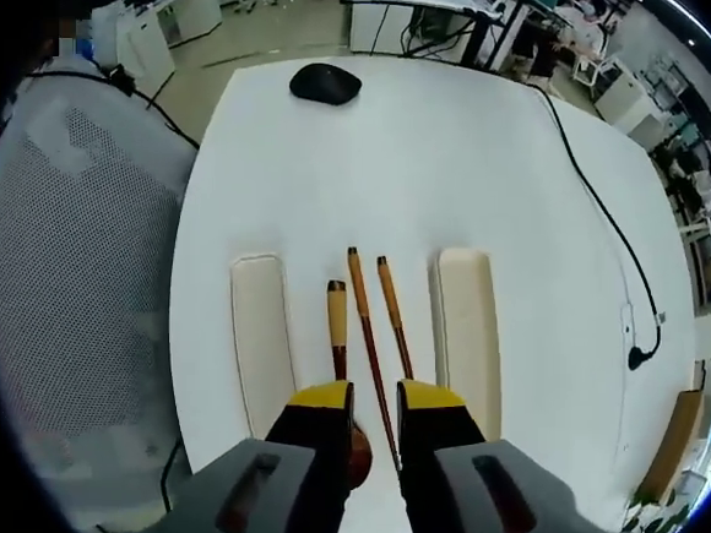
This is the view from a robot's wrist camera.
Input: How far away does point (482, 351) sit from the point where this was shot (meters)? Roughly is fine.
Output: That's 0.21 meters.
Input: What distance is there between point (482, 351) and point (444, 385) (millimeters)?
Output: It comes to 46 millimeters.
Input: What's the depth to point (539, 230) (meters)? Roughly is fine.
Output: 0.25 meters or so.
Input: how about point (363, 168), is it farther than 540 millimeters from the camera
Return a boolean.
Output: false
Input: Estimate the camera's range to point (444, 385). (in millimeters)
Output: Estimated at 203 millimeters.
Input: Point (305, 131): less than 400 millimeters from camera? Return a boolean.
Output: true
